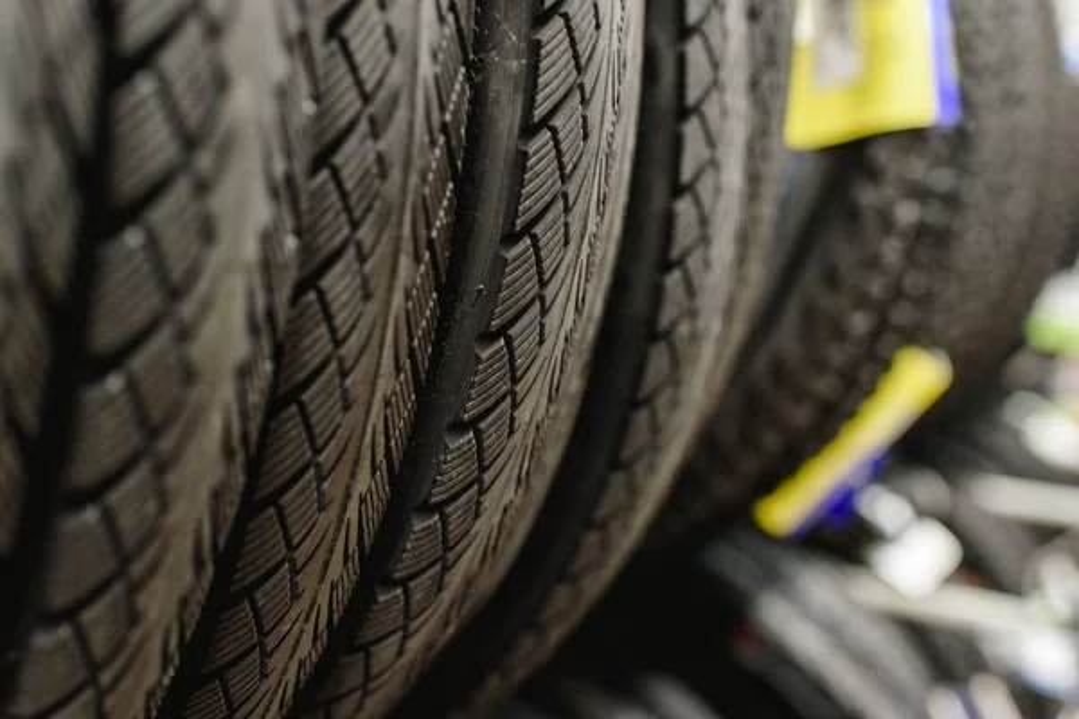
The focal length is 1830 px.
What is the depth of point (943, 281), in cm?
69.0
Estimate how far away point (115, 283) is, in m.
0.414
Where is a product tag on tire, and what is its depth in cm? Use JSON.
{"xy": [856, 443], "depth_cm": 73.1}
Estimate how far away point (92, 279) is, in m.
0.414
